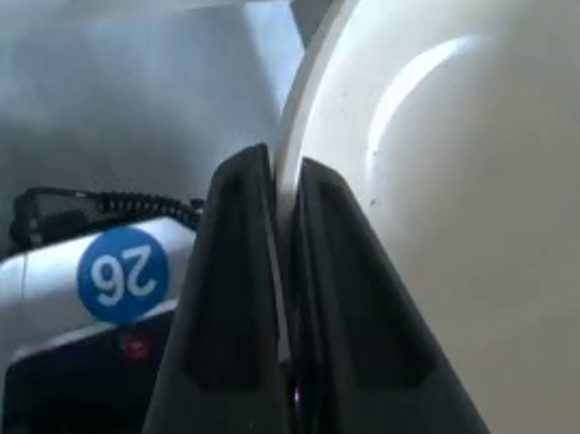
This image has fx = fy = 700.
Measure the width of the round blue sticker from the image. Answer in a sentence. -> Measured across, the round blue sticker comes to 4 inches.
Depth estimate for the round blue sticker, please. Answer in a sentence. -> The camera depth at the round blue sticker is 28 inches.
